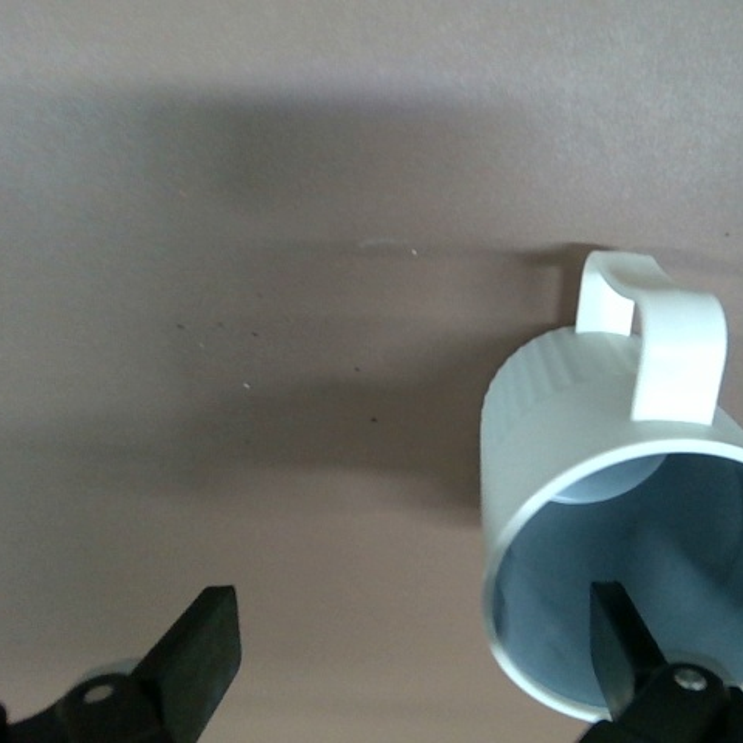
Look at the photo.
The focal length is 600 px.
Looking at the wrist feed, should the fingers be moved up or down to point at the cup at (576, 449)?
Up in the wrist-cam view.
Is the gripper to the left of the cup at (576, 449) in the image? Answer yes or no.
yes
